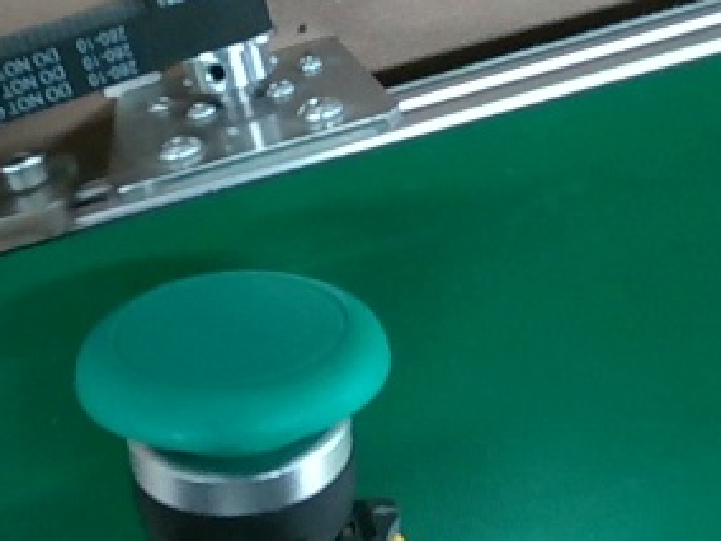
Question: is the green-capped button thinner than 60 mm across
[A] Yes [B] No
Answer: [A]

